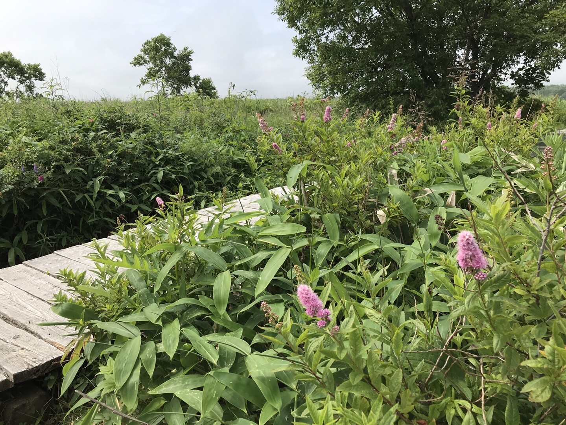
1. How long is the faded pink flower cluster at (470, 254) please, in cm?
8.3cm.
2. Sanity check: how long is the pink flower on tall stalk at (313, 305) really, in cm?
8.8cm.
3. will need to grip the broad green leaf at (179, 384), how wide is it
Give it in cm.
3.8cm.
4. whats closer to the camera the pink flower on tall stalk at (313, 305) or the broad green leaf at (179, 384)
The pink flower on tall stalk.
5. How wide should I open the fingers to get around the pink flower on tall stalk at (313, 305), in cm?
3.5cm.
6. between the weathered wooden plank at (56, 264) and the faded pink flower cluster at (470, 254) which is further from camera
The weathered wooden plank.
7. What's the spatial distance between the weathered wooden plank at (56, 264) and the broad green leaf at (179, 384), in cm?
154.5cm.
